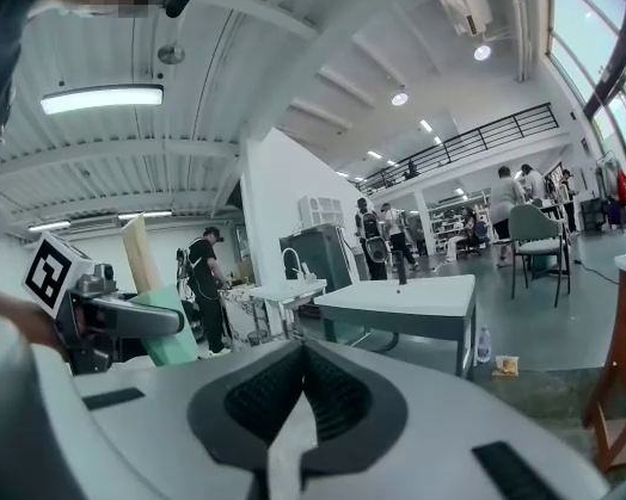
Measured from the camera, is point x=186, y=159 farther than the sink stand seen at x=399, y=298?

Yes

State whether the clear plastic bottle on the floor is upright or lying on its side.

Standing upright

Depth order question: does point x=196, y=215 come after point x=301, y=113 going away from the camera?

No

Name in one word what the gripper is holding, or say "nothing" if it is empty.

Nothing

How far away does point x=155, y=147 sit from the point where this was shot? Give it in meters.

Roughly 1.73 metres

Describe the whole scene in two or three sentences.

This is a wide-angle view of a large, bright workshop-like room with white walls, a high beamed ceiling and a railed upper level. Several people stand or sit around the room, some wearing backpacks, among tables, a sink and a green chair. A dark gripper fills the foreground, and a black-and-white square marker is visible at the left.

